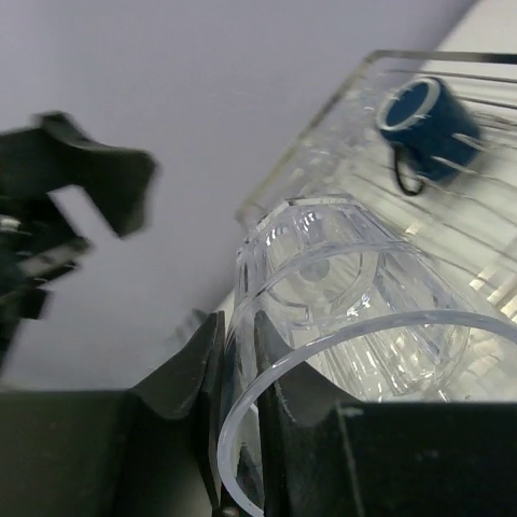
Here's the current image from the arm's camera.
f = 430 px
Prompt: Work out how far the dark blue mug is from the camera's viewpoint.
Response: It's about 43.2 centimetres away.

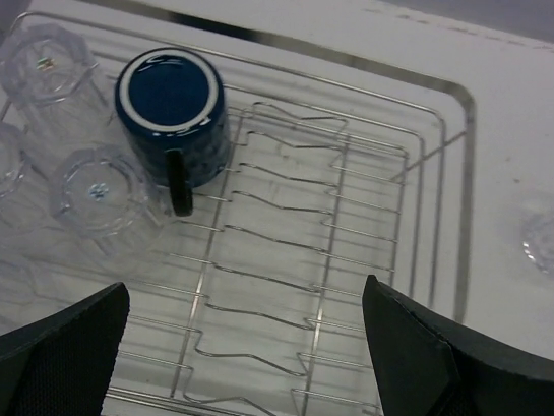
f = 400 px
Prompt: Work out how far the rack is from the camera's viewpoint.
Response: It's about 35.2 centimetres away.

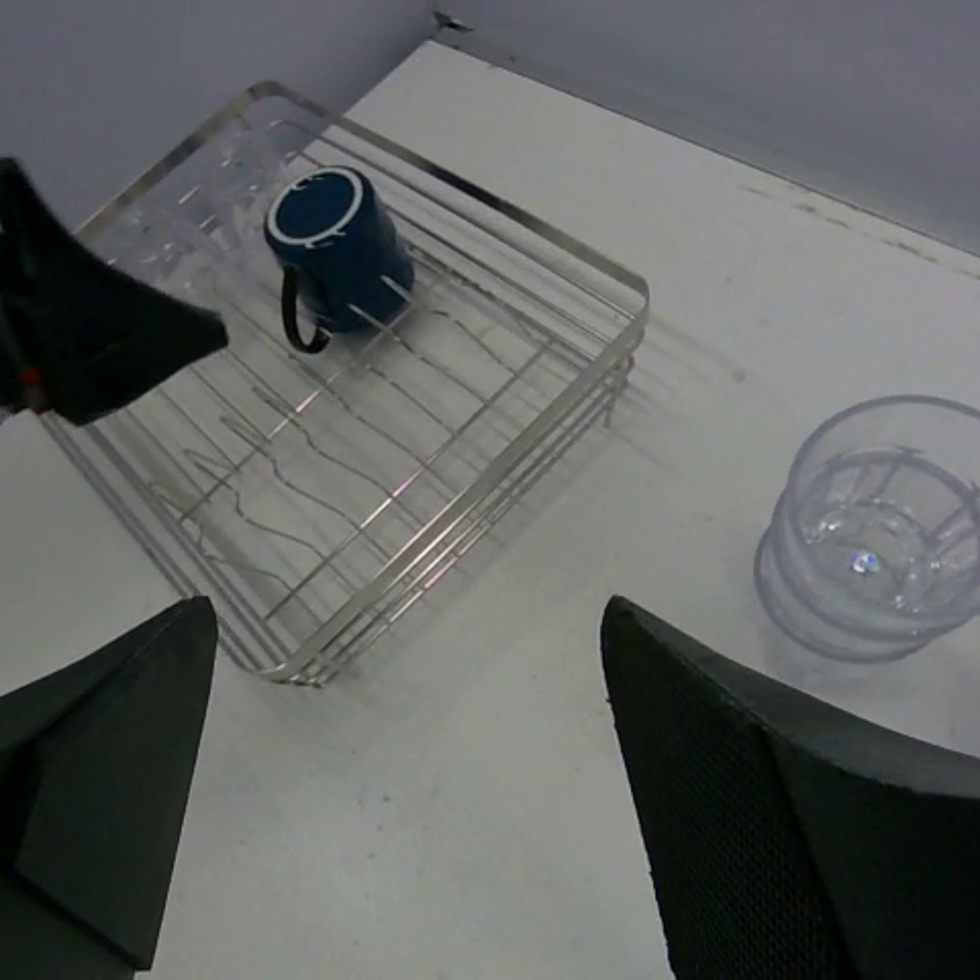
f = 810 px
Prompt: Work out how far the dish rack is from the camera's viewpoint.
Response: It's about 57.6 centimetres away.

